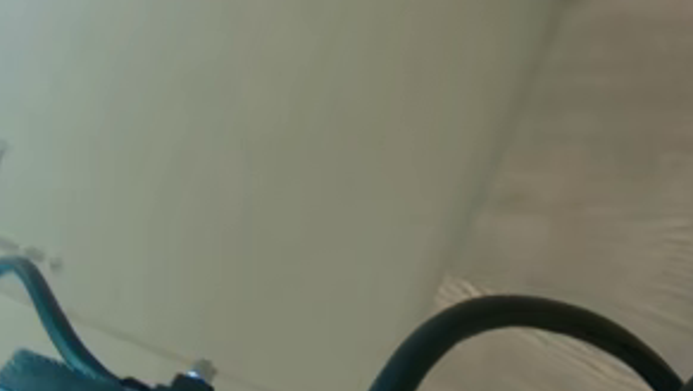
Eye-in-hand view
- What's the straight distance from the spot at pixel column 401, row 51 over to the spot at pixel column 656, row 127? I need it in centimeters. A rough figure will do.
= 35
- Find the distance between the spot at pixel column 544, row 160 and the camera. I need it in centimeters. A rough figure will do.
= 89
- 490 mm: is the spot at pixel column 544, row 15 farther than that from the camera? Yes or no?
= yes
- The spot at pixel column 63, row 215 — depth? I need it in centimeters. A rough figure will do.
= 87
